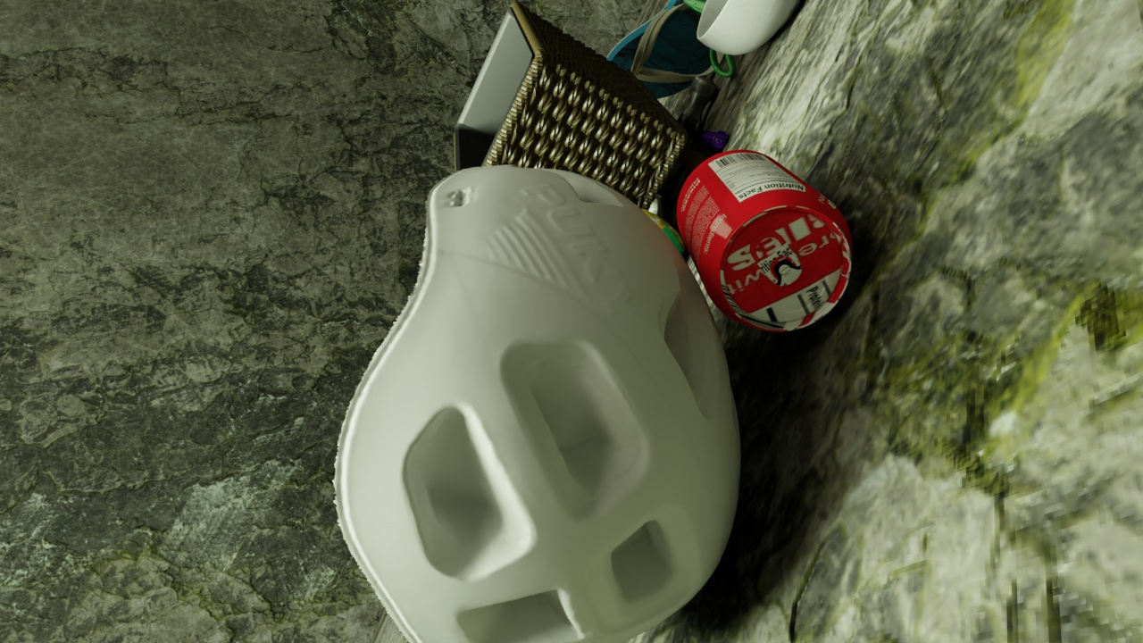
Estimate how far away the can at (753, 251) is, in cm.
45.1
